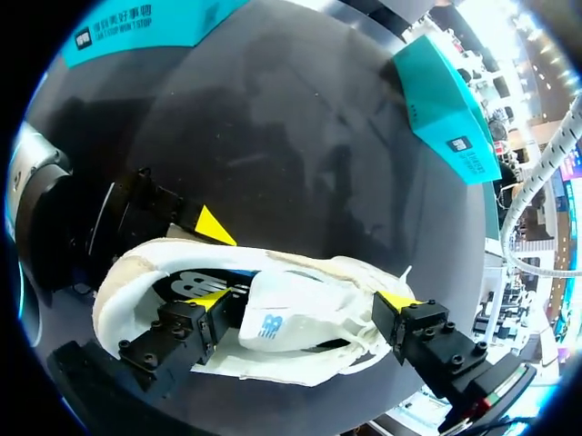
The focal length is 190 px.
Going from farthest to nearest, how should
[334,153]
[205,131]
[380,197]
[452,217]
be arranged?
[452,217] > [380,197] > [334,153] > [205,131]

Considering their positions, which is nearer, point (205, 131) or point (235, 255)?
point (235, 255)

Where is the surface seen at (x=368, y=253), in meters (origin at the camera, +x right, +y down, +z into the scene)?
(0.083, 0.039, 0.234)

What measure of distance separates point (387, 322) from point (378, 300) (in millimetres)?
17

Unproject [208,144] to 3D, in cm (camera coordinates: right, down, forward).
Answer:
(-9.5, -7.8, 16.2)

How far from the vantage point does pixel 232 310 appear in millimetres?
105

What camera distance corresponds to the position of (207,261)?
0.294 ft

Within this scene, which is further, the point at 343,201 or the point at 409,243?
the point at 409,243

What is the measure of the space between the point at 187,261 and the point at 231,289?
0.05 m

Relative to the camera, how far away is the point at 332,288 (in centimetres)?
11.6

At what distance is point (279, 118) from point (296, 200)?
3.88 inches

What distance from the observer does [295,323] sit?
0.350ft

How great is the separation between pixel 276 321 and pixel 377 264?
0.18 meters

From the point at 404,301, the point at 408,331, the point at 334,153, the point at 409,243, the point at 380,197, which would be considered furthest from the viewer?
the point at 409,243

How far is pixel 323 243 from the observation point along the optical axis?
0.21 metres

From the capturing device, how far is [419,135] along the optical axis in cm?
31.1

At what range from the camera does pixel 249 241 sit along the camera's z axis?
0.576ft

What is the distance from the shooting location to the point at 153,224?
13.7cm

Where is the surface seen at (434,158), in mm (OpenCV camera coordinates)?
(293, -147, 341)

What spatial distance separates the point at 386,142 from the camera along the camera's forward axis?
268 millimetres

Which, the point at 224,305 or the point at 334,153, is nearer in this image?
the point at 224,305

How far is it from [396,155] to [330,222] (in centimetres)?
17.6

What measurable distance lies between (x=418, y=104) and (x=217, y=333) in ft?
1.51
